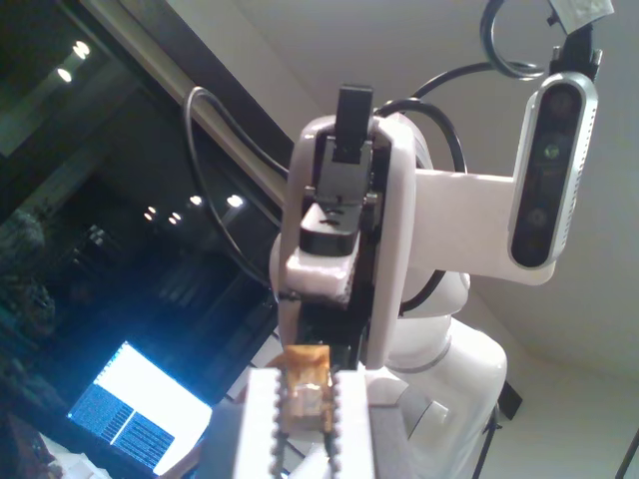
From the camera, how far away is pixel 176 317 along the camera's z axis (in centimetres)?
293.0

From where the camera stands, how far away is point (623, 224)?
2.241 m

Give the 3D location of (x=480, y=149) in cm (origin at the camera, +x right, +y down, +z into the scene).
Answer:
(60.9, -36.1, 232.5)

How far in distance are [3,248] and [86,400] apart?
1096mm

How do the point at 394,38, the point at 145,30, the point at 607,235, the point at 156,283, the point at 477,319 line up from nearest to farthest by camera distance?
1. the point at 394,38
2. the point at 607,235
3. the point at 145,30
4. the point at 156,283
5. the point at 477,319

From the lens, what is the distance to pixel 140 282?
287.7 centimetres

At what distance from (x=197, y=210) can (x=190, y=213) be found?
3.7 centimetres

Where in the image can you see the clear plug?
(307, 384)

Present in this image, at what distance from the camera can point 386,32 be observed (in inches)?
84.27

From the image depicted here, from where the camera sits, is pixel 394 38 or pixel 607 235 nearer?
pixel 394 38

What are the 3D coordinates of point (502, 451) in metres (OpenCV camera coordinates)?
(0.948, 1.081, 3.199)

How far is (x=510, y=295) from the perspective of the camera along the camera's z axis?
316.3 cm

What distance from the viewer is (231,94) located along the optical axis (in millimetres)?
2623

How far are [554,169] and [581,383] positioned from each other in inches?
132.29

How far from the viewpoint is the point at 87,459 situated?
178.2 centimetres

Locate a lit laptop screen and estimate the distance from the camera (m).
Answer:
[140,414], 1.911 m

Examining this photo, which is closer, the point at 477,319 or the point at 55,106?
the point at 55,106

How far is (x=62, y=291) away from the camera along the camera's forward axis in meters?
2.715

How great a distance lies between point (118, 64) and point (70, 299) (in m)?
1.094
